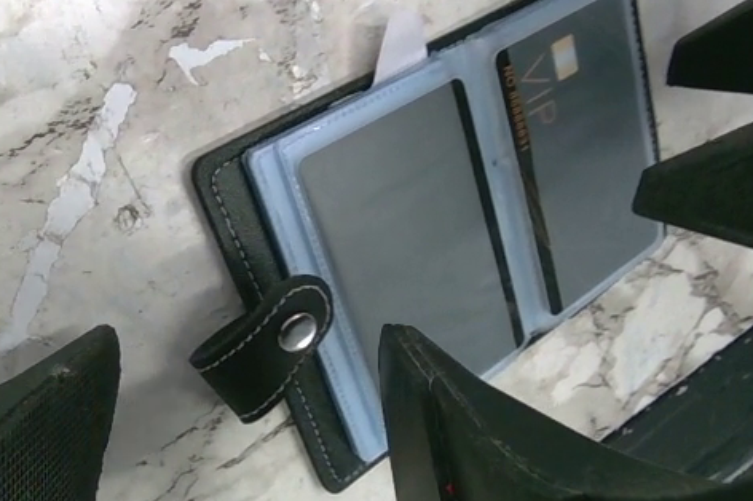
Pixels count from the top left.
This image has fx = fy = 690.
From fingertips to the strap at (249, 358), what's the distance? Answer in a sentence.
The strap at (249, 358) sits 0.7 cm from the gripper's fingertips.

